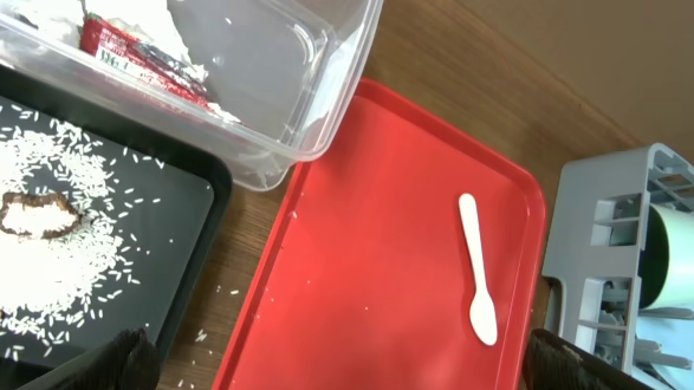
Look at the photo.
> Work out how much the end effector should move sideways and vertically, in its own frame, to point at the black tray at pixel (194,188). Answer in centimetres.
left: 12.1 centimetres; down: 4.8 centimetres
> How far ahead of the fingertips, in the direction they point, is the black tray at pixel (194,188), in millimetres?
around 222 millimetres
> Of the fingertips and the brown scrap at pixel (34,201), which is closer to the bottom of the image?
the fingertips
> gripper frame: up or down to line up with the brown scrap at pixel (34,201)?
down
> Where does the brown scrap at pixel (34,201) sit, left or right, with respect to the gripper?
left
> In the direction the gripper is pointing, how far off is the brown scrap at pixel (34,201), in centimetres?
around 15.7 centimetres
